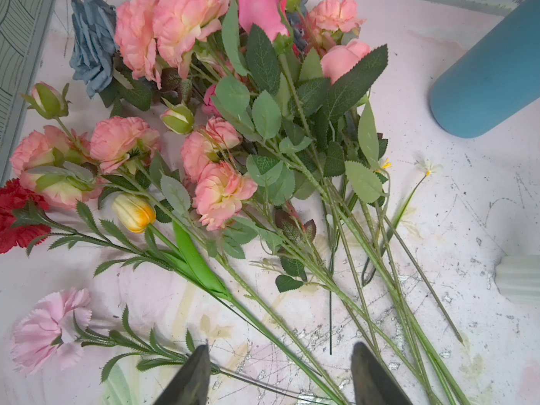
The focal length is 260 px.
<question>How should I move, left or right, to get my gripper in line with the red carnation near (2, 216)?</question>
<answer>left</answer>
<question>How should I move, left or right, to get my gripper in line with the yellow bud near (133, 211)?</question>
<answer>left</answer>
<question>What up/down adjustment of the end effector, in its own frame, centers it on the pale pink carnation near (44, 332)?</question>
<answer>down by 10.4 centimeters</answer>
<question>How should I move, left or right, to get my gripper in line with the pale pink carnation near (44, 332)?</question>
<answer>left</answer>
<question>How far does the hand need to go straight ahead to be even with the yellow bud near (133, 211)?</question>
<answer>17.8 centimeters</answer>
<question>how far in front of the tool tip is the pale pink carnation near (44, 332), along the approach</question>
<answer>9.7 centimeters</answer>
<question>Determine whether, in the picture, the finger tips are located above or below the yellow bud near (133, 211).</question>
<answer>below</answer>
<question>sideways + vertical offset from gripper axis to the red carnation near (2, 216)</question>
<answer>left by 25.7 centimeters; down by 2.3 centimeters</answer>
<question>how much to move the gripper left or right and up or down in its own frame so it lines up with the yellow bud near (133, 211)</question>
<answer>left by 15.3 centimeters; down by 3.3 centimeters</answer>
